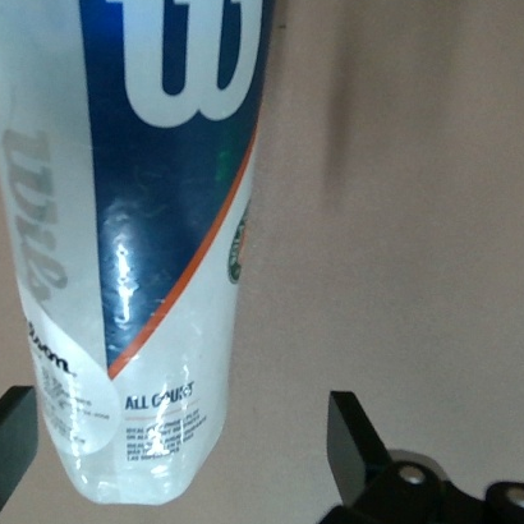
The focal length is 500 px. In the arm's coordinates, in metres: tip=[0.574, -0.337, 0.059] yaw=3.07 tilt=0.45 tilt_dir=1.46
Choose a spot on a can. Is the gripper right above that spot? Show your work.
Can: at (171, 111)
Spot straight below the gripper: (183, 418)
Offset right in the picture: about 0.003 m
Offset up in the picture: about 0.106 m
Picture right, in the arm's axes = (cos(yaw), sin(yaw)) = (cos(3.07), sin(3.07)) = (-0.997, 0.072)
Picture up, in the arm's axes = (-sin(yaw), cos(yaw)) = (-0.072, -0.997)
Move = offset right * picture right + offset up * picture up = 0.003 * (-0.997, 0.072) + 0.106 * (-0.072, -0.997) = (-0.011, -0.105) m
New position = tip + move = (0.574, -0.337) + (-0.011, -0.105) = (0.563, -0.442) m
Length of the move = sqrt((-0.011)^2 + (-0.105)^2) = 0.106 m
Lined up (within 0.02 m)? 0.106 >= 0.02, so no
